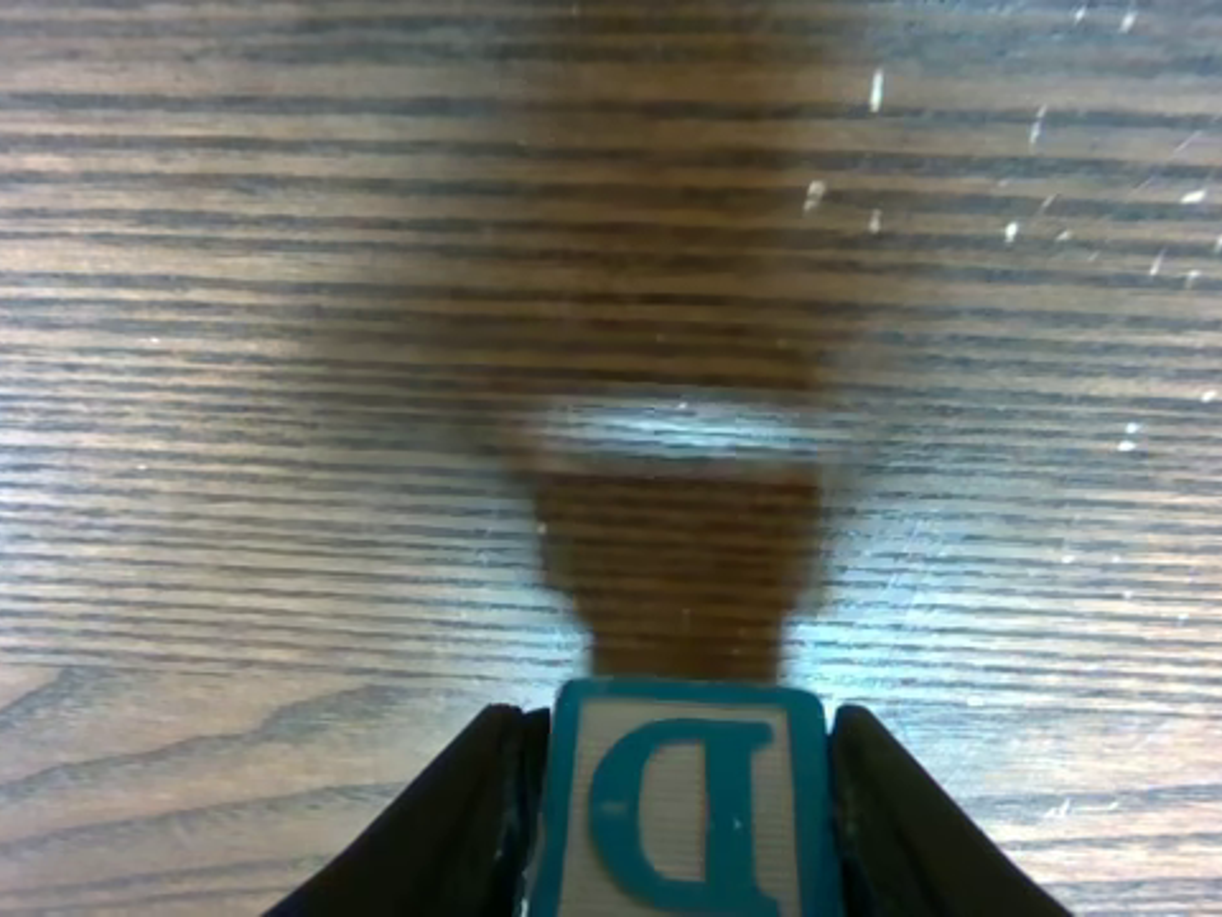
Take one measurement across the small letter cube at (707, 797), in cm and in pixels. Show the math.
Actual size ~ 2.9 cm
Endpoints: (543, 797), (828, 797)
Size in the image = 828 - 543 = 285 px
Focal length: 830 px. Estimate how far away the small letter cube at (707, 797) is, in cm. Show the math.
Depth = focal length * actual size / size in the image = 830 * 2.9 / 285 = 8.4 cm
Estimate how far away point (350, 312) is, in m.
0.092
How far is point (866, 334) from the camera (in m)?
0.089
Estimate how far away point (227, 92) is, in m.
0.081
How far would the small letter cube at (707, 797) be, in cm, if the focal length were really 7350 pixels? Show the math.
Depth = focal length * actual size / size in the image = 7350 * 2.9 / 285 = 74.8 cm
